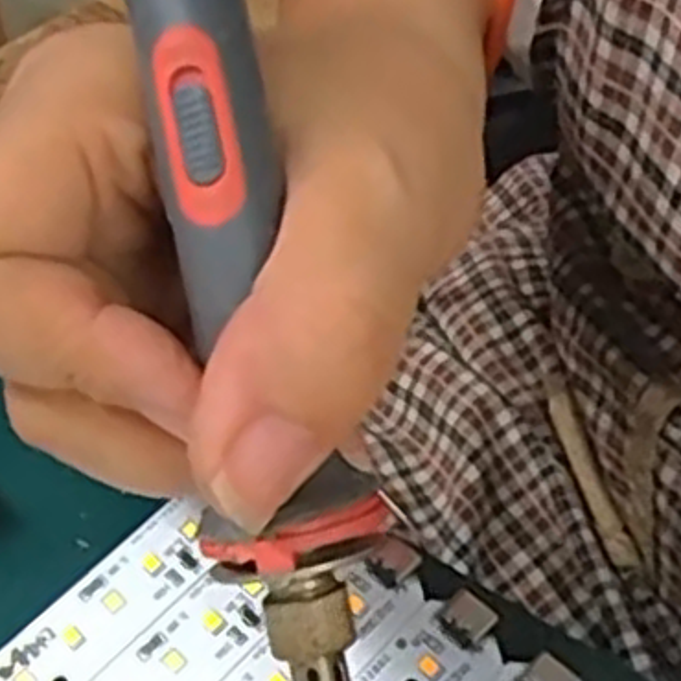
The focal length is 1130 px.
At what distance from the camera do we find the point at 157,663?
207 mm

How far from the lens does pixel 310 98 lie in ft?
0.592

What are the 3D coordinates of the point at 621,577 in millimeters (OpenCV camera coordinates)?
(77, 65, 329)

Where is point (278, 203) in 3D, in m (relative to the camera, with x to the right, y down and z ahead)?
(-0.009, -0.020, 0.165)

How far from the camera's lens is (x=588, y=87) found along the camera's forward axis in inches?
10.24

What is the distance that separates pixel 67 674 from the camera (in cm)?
20.6

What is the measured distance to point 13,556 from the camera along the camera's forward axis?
233 mm

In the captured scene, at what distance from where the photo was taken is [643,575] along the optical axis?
0.328 m

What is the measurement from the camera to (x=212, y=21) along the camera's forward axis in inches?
6.35

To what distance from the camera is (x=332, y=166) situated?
0.170 metres

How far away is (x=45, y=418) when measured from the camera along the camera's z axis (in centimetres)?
17.2

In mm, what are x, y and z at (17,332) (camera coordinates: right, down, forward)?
(-46, -1, 157)
